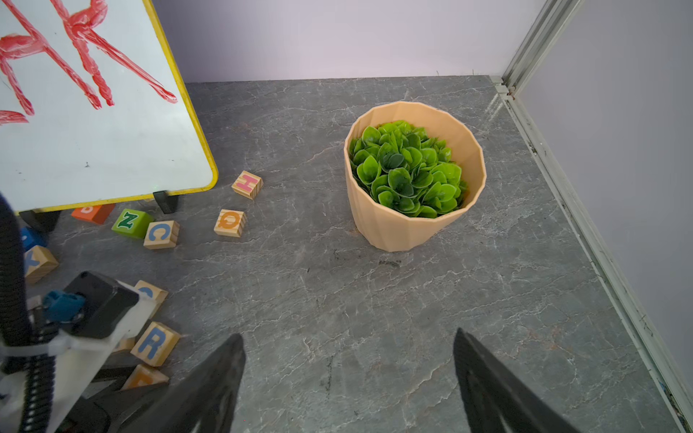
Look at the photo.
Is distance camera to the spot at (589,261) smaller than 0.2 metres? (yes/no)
No.

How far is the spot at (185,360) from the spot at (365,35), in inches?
20.3

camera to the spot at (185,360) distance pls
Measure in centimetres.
25.5

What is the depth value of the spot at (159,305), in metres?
0.277

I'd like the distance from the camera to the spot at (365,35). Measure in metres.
0.433

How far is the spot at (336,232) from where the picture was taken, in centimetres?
32.7

